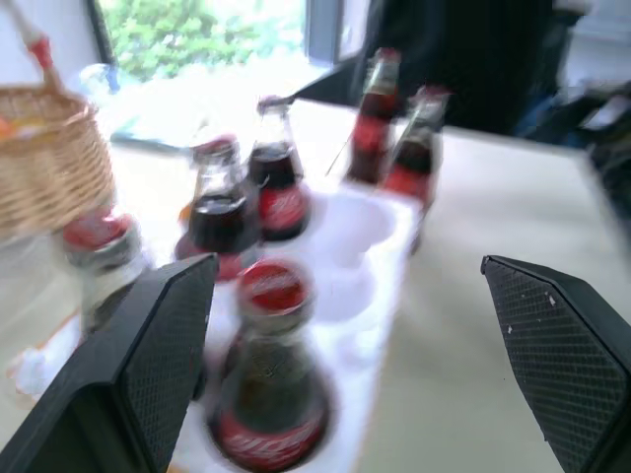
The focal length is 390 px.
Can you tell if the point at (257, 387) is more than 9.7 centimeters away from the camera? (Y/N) Y
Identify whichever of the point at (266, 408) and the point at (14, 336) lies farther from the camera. The point at (14, 336)
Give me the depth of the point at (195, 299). 8.7 centimeters
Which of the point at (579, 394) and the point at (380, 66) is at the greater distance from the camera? The point at (380, 66)
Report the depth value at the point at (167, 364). 7.0 centimeters
